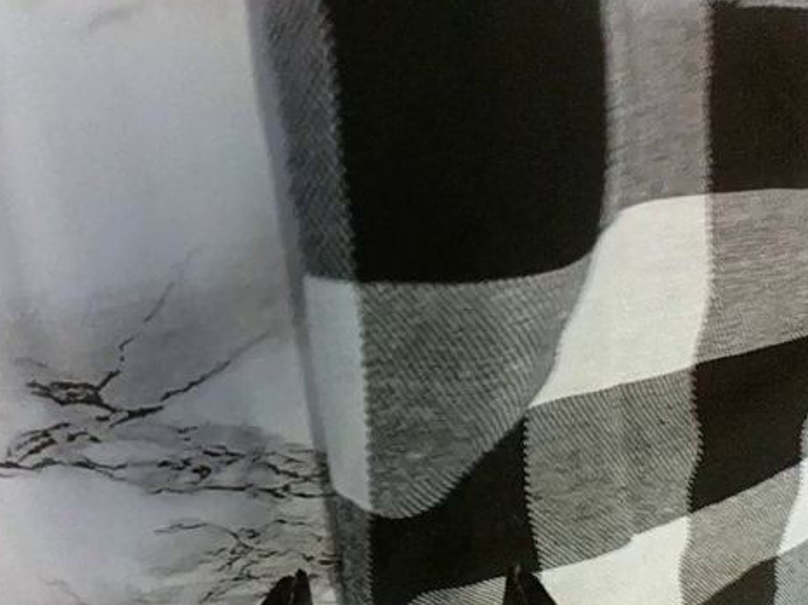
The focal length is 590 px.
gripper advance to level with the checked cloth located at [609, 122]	3.6 centimeters
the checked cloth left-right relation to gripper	Right
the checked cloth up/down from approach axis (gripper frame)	Up 7.6 centimeters
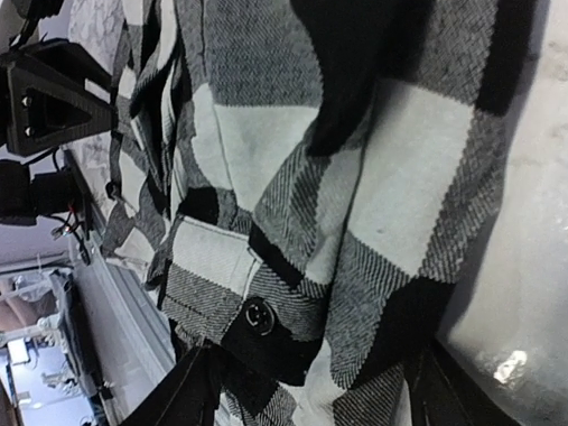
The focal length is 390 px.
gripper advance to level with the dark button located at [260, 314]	2.0 centimeters
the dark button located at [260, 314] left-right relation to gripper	Left
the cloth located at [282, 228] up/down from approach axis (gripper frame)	Up 3.1 centimeters
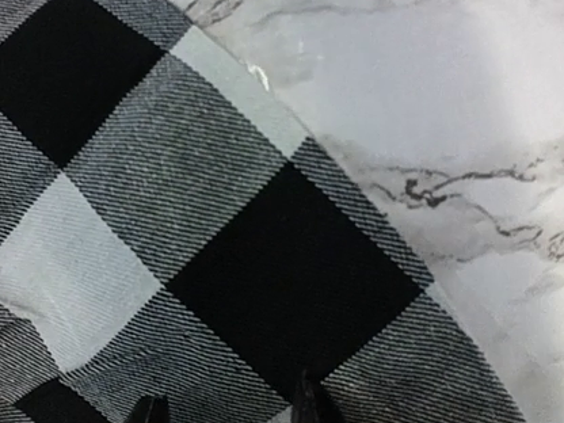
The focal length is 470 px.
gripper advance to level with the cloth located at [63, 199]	3.6 centimeters
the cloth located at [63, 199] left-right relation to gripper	Left
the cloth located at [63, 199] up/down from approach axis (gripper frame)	Up 3.5 centimeters
